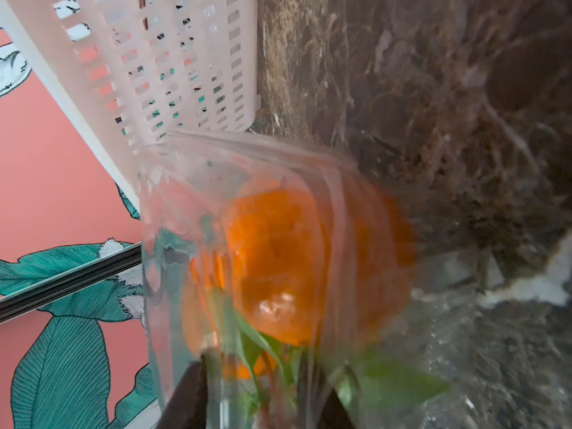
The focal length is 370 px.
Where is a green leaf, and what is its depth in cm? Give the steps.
Pixel: (59, 390)
Edges: (11, 402), (106, 403)
Span in the image = √((106 − 11)² + (403 − 402)²) = 95 px
Real span ≈ 18.8 cm
Distance from the camera = focal length × real span / span in the image = 370 × 18.8 / 95 = 73.2 cm
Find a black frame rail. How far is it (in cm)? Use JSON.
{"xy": [44, 292], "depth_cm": 80.3}
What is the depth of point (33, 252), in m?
0.720
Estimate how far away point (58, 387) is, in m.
0.723
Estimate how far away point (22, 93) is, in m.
0.469
